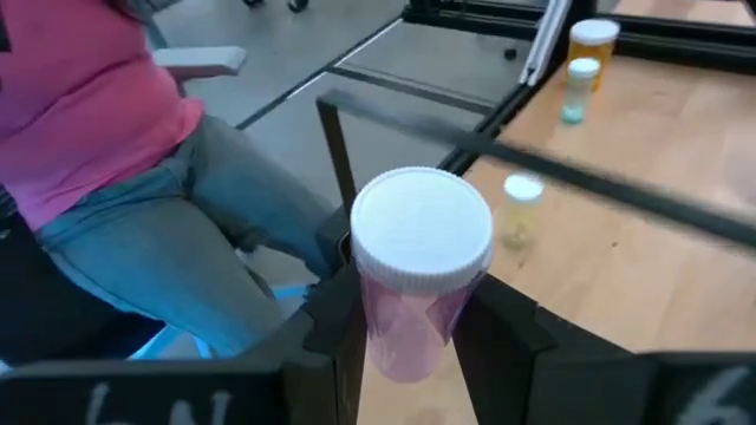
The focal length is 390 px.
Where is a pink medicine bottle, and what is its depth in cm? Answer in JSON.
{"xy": [421, 281], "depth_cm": 6.8}
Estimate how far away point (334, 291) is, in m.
0.083
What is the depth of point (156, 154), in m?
0.664
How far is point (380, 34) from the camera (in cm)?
242.5
